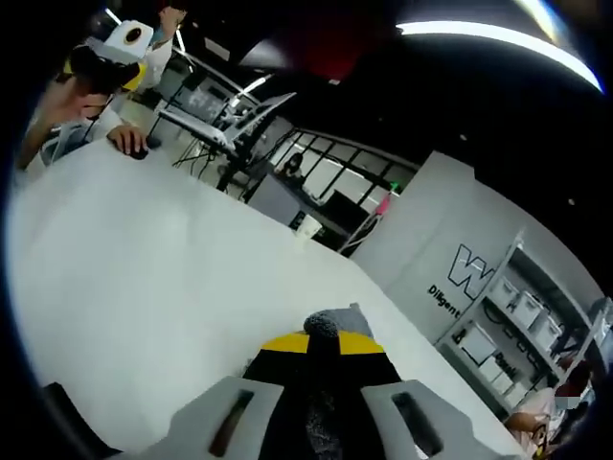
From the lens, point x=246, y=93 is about 472.2 cm away.
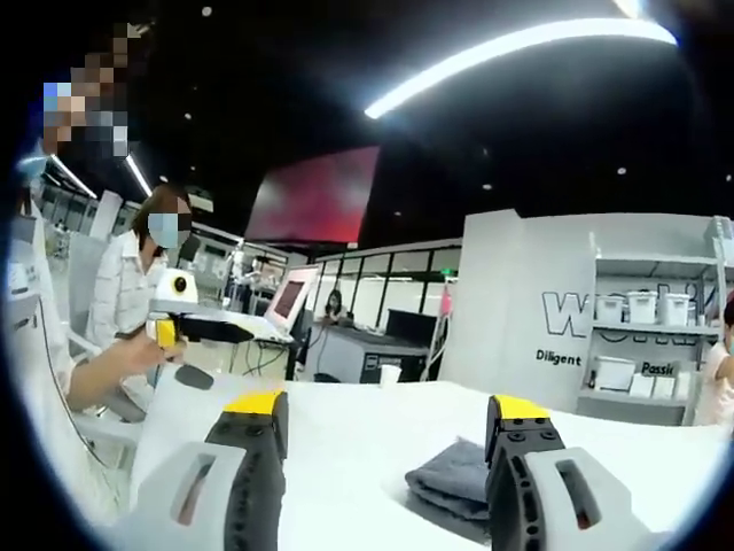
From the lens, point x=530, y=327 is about 237.5 cm away.
